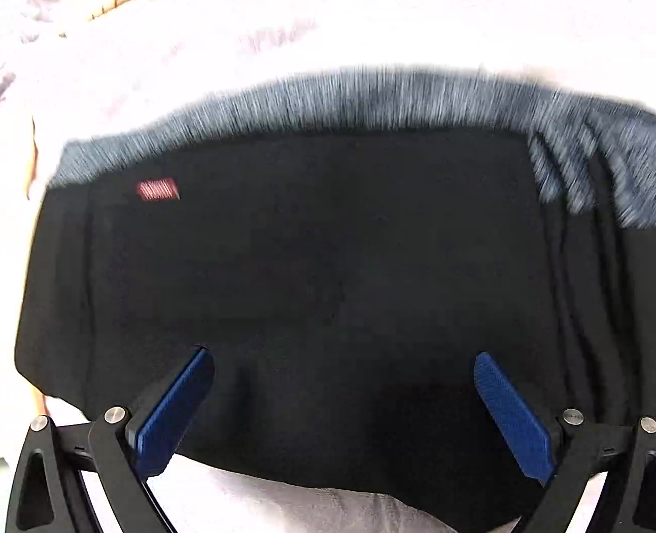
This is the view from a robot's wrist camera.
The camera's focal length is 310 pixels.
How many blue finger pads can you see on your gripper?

I can see two blue finger pads.

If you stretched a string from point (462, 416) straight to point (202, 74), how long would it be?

I'd say 24.5 cm.

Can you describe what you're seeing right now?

I see a black piece of fabric with a heathered grey-blue band along its top edge and a small red tag, lying on a pale, pinkish-white cloth, with my gripper's fingers at the bottom of the view.

